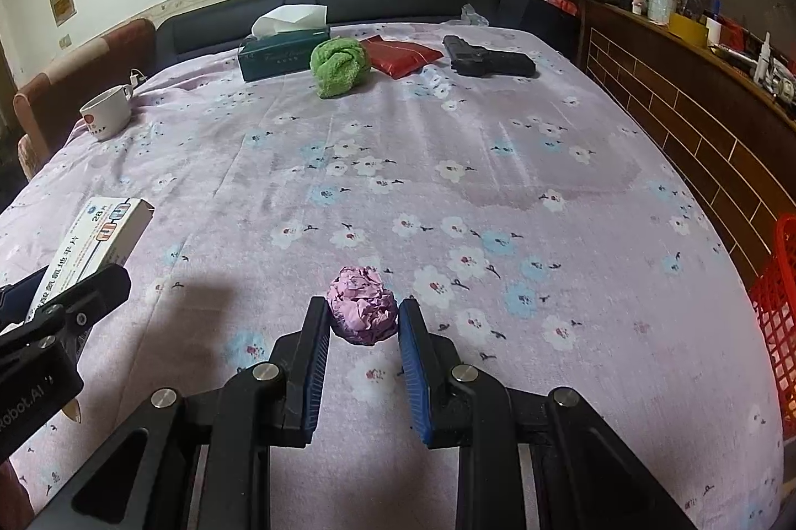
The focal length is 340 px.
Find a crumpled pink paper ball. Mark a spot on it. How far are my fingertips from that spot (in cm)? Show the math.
Where the fingertips would meet: at (363, 313), depth ≈ 12.9 cm
Crumpled pink paper ball: at (362, 306), depth ≈ 11.0 cm
Forward = object depth - fingertip depth = 11.0 - 12.9 = -1.9 cm
Right of the fingertips ≈ -0.1 cm
Down from the fingertips ≈ -0.8 cm
Straight-line distance = √(forward² + right² + down²) = √((-1.9)² + (-0.1)² + (-0.8)²) = 2.1 cm
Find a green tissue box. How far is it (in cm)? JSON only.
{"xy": [284, 52], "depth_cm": 44.7}
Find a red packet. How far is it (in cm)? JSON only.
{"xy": [400, 56], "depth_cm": 41.6}
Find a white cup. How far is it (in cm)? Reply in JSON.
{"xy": [105, 113], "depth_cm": 39.8}
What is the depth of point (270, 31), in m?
0.46
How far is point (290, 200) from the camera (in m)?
0.24
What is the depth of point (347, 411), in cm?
13.2
